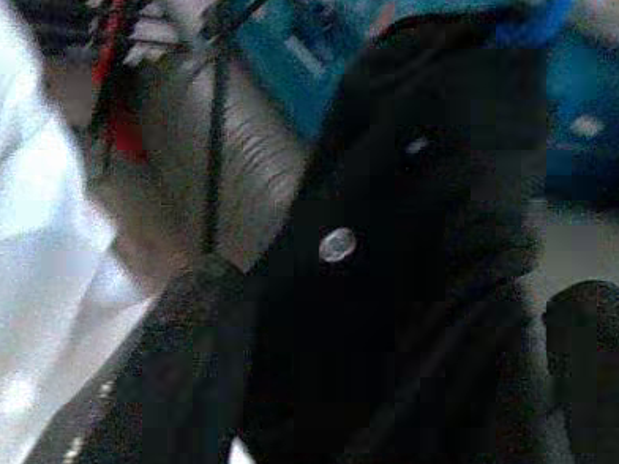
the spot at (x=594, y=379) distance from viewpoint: 8.3 cm
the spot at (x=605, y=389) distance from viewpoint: 7.9 cm
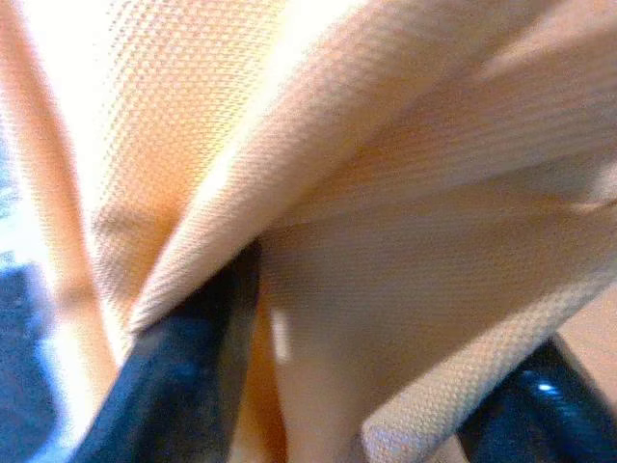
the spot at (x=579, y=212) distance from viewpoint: 6.6 cm
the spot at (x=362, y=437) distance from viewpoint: 8.2 cm
